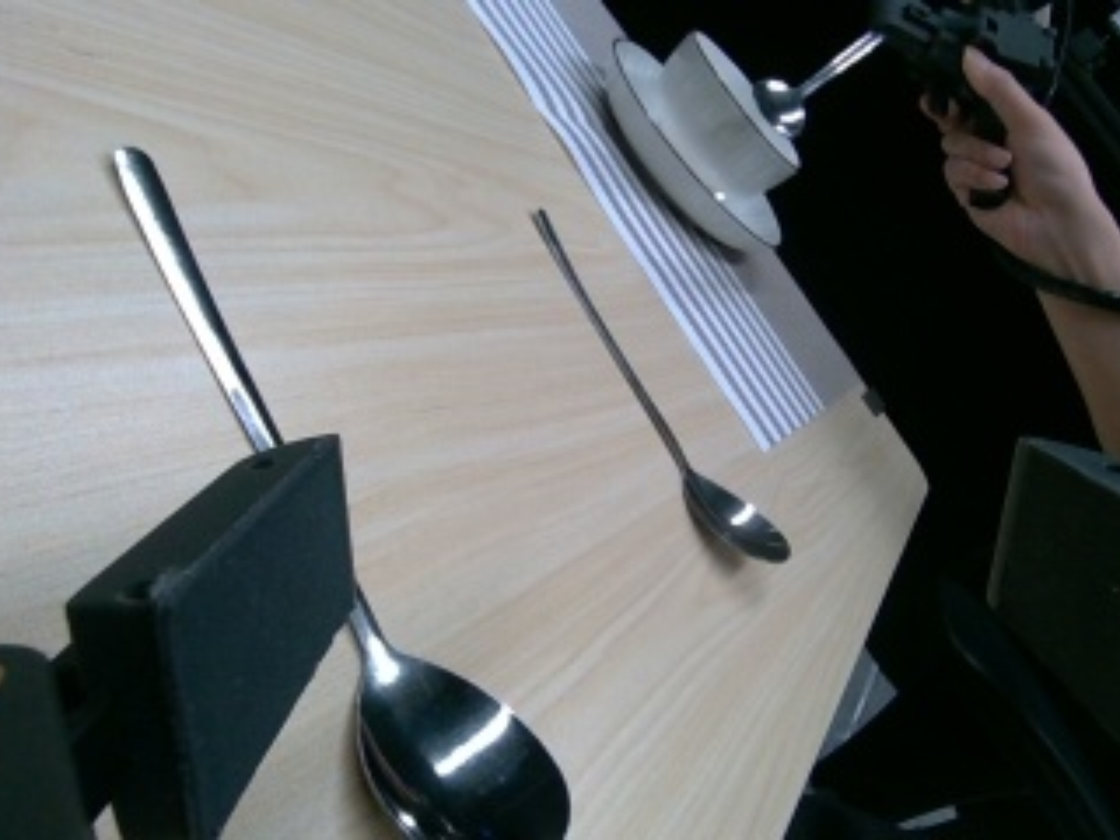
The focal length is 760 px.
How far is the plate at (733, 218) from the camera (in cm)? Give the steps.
Physical size ≈ 14.2 cm
Edges: (616, 72), (755, 248)
Apparent size = √((755 − 616)² + (248 − 72)²) = 224 px
Depth = focal length × physical size / apparent size = 760 × 14.2 / 224 = 48.2 cm
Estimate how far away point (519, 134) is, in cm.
37.8
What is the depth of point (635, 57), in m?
0.53
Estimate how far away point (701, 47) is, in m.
0.47
